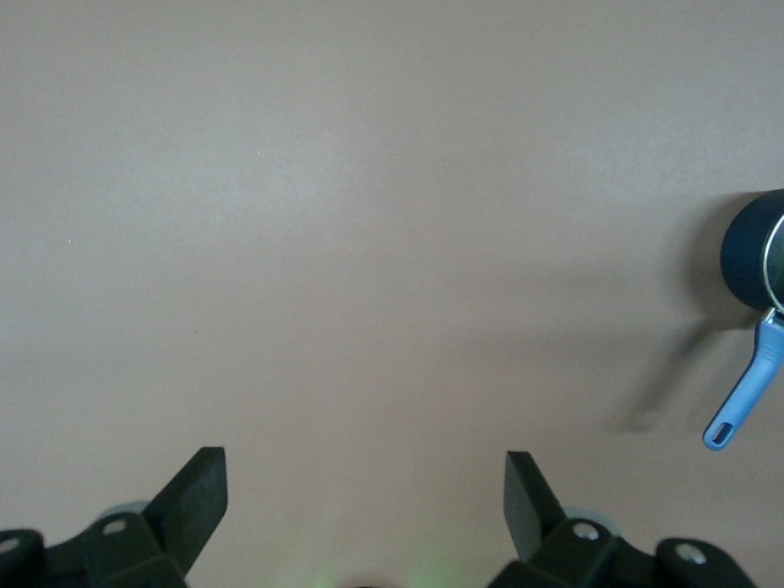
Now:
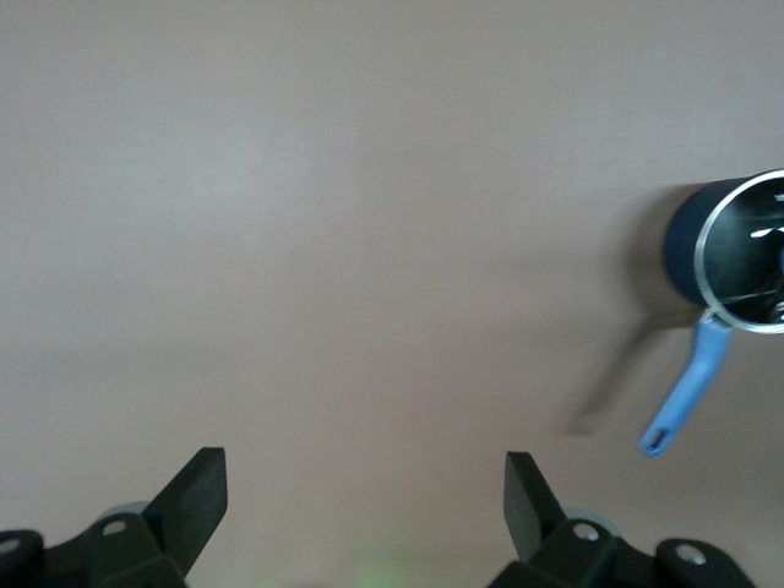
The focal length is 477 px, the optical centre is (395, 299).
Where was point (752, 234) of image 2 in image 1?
out of view
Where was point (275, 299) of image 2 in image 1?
[348, 294]
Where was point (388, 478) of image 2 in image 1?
[449, 470]
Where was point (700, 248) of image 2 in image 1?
[764, 252]
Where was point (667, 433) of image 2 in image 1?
[730, 427]
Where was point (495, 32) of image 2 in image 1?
[569, 46]
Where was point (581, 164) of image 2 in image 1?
[646, 172]
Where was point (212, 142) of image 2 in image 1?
[296, 144]
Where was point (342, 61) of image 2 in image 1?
[423, 70]
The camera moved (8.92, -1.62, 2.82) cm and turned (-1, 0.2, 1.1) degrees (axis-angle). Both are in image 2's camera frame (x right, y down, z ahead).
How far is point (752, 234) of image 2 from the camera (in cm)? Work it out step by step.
Same point in image 1: out of view, so can't triangulate
Estimated depth ~ 52.9 cm
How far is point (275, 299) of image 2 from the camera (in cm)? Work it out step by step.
Same point in image 1: (348, 294)
Lens distortion: small
Corrected for the turn = (348, 294) rotated by (1, -0.2, -1.1) degrees = (346, 287)
Shift in x = 346 - 275 = 71 px
Pixels from centre = 346 - 395 = -49 px
Depth = (focal length * move right - pixels from centre * move ahead) / shift = (477 * 8.92 - (-49) * 2.82) / 71 = (4254.84 - (-138.18)) / 71 = 4393.02 / 71 = 61.9 cm
